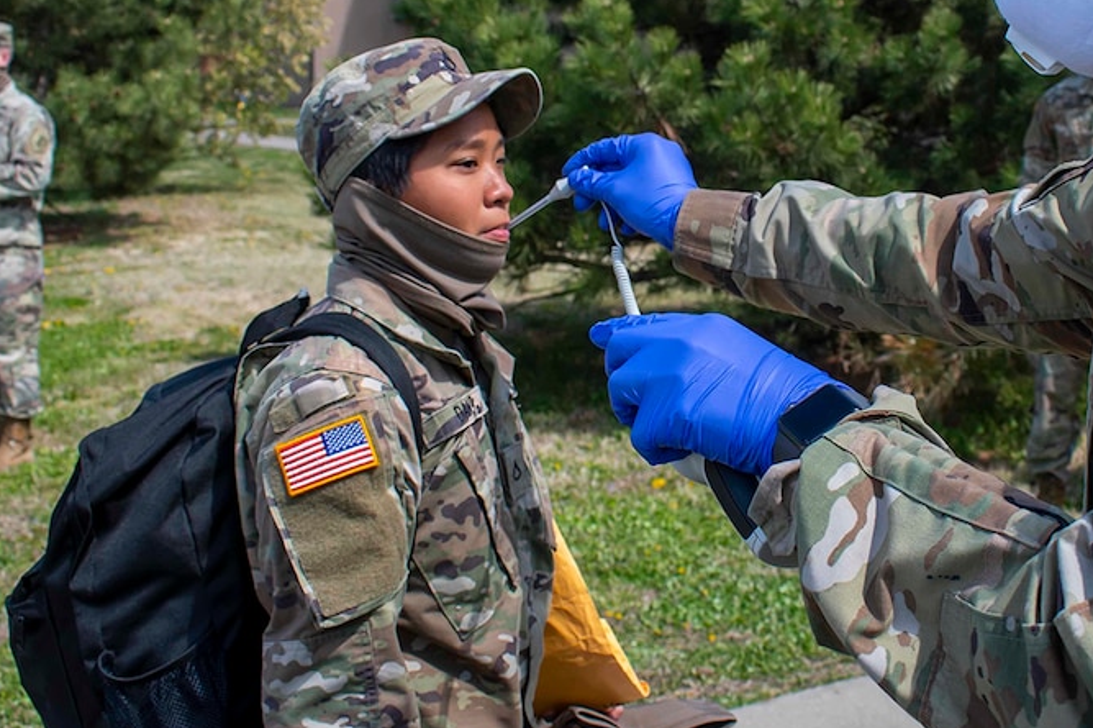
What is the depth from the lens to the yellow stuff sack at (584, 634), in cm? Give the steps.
Edge pixels: (555, 528), (649, 694)
Physical span across the line of sight ≈ 34.0 cm
Span in pixels = √((649 - 555)² + (694 - 528)²) = 191 px
Focal length ≈ 1440 px
Distance from the camera = focal length · physical span / span in pixels = 1440 · 34.0 / 191 = 256.3 cm
